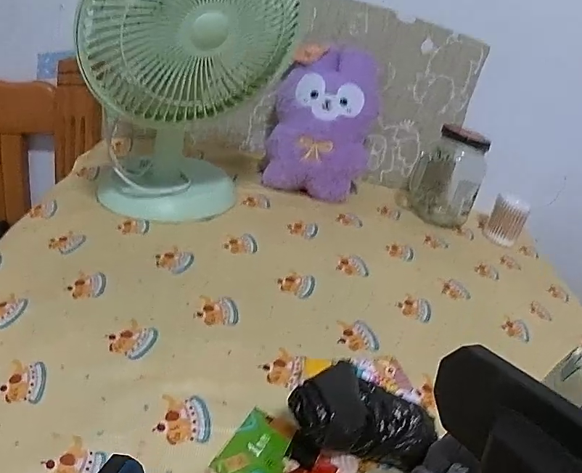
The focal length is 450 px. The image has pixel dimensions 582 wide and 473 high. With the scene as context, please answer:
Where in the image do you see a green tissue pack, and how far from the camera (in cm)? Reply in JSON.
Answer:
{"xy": [249, 459], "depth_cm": 21.3}

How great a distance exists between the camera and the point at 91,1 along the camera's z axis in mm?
307

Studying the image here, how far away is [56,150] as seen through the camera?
2.105ft

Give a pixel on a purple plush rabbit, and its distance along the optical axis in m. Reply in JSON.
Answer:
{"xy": [323, 125], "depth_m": 0.572}

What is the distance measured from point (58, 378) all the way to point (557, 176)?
79.5 centimetres

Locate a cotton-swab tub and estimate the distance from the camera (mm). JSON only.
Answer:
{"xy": [508, 215], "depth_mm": 607}

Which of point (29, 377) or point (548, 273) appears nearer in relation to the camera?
point (29, 377)

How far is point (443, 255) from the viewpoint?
540 millimetres

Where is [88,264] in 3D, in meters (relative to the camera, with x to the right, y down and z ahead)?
(-0.186, 0.018, 0.382)

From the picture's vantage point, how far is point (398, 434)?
235 millimetres

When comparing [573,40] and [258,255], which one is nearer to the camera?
[258,255]

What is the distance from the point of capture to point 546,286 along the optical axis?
534mm

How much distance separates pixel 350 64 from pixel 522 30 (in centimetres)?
28.8

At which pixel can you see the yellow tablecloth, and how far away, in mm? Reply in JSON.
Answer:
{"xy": [191, 289], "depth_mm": 380}

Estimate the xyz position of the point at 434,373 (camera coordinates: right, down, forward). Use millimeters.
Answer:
(117, 110, 338)

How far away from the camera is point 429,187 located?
2.012ft

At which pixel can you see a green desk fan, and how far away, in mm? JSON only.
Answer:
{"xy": [188, 41], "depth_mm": 351}

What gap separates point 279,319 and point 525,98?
22.27 inches

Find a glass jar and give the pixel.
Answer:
(450, 179)

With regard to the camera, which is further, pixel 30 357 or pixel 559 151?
pixel 559 151

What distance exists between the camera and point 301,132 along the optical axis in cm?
57.9

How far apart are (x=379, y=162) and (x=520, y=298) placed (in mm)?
317

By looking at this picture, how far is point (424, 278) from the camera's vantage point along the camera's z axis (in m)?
0.476
